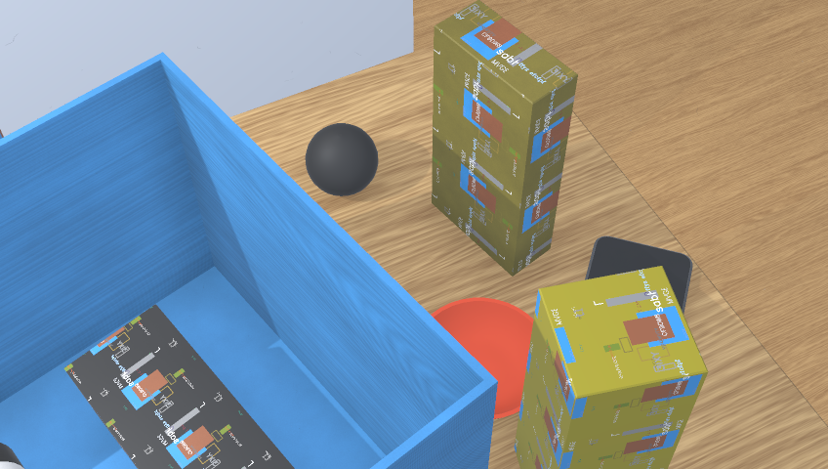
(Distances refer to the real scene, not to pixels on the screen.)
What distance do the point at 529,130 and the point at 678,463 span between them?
24.9cm

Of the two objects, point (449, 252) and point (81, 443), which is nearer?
point (81, 443)

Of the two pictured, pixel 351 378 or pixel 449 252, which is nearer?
pixel 351 378

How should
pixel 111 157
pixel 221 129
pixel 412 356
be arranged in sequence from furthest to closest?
pixel 111 157 → pixel 221 129 → pixel 412 356

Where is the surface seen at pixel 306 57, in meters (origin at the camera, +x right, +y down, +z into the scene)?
(-0.120, -0.197, 1.214)

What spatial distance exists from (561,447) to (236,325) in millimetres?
297

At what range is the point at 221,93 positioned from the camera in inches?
47.03

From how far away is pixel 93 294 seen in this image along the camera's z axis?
761 millimetres

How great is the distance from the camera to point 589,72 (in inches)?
82.27

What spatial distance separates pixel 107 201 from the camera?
71.2cm

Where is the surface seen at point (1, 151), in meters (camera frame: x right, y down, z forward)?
(-0.236, -0.047, 0.626)

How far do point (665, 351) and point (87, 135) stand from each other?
1.189ft

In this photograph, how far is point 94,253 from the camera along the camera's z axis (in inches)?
28.92

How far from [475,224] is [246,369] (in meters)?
0.203

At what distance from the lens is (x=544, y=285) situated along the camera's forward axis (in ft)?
2.717

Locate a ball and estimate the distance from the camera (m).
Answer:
[342, 159], 0.838 m

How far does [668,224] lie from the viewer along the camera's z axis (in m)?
1.870

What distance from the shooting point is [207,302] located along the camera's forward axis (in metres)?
0.817
